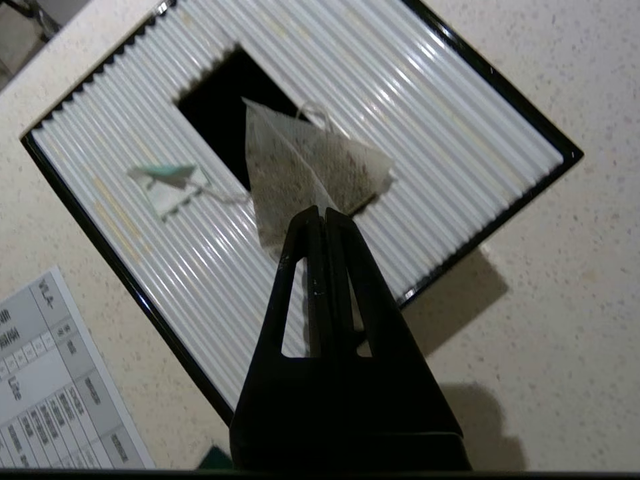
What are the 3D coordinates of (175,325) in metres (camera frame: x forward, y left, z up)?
(0.134, 0.046, -0.027)

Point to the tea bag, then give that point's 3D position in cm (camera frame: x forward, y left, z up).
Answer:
(310, 166), at (13.6, 0.3, 2.3)

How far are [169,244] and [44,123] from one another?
0.067 metres

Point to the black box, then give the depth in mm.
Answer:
[457, 86], 137 mm

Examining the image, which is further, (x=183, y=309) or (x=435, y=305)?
(x=435, y=305)

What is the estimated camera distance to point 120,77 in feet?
0.487

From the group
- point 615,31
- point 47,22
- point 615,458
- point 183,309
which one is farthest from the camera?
point 47,22

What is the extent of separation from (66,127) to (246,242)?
3.06 inches

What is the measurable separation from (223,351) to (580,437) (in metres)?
0.235

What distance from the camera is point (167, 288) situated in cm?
13.6

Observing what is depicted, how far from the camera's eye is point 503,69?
28.8cm

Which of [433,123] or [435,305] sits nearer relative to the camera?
[433,123]

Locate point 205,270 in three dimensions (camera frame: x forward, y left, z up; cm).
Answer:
(13.7, 3.7, -1.0)

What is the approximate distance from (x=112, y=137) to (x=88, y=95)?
0.019 meters

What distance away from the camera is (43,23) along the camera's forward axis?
108.3 cm

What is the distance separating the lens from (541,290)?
10.74 inches

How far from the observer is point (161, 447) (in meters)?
0.275

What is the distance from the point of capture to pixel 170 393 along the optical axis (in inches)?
11.02

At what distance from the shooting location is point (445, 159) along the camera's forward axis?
137mm
